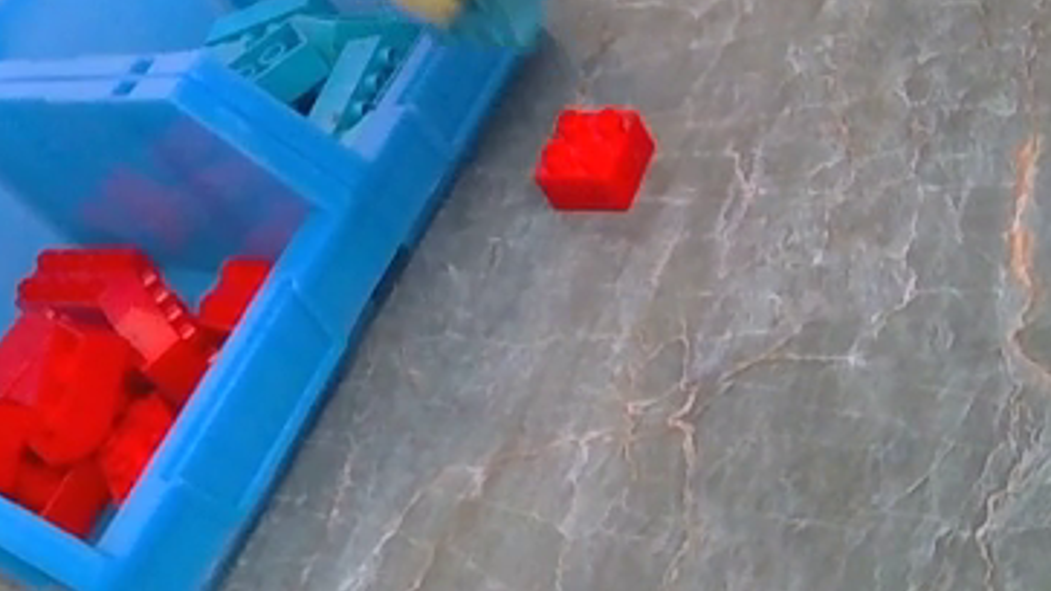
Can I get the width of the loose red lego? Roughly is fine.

approx. 4 centimeters

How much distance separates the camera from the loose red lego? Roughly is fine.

approx. 40 centimeters

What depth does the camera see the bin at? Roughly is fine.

approx. 35 centimeters

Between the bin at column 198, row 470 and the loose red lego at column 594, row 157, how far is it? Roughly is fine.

approx. 17 centimeters

